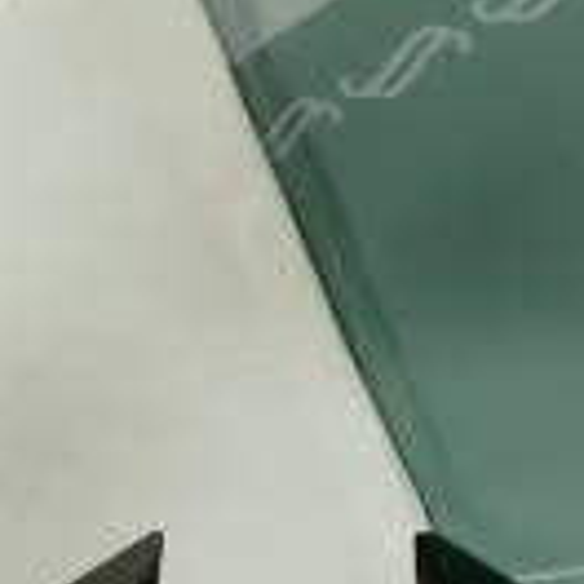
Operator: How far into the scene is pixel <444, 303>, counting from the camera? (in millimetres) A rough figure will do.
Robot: 234
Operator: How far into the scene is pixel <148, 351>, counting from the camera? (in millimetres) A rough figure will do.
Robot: 293
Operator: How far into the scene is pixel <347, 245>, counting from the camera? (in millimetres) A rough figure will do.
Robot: 246
